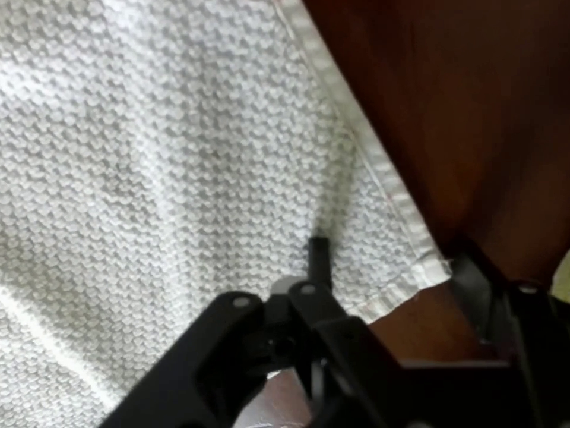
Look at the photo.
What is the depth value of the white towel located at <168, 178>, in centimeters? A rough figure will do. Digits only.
15
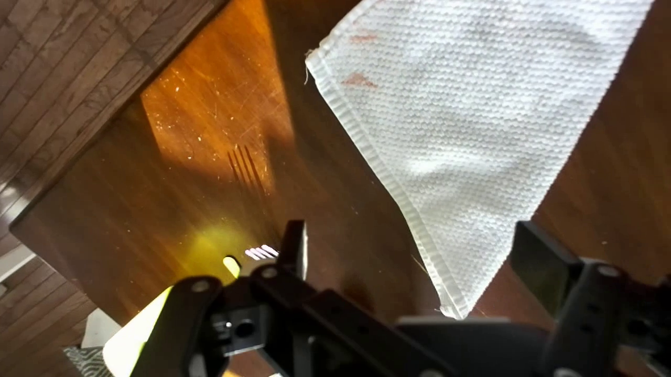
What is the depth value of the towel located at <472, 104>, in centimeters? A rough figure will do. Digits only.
27
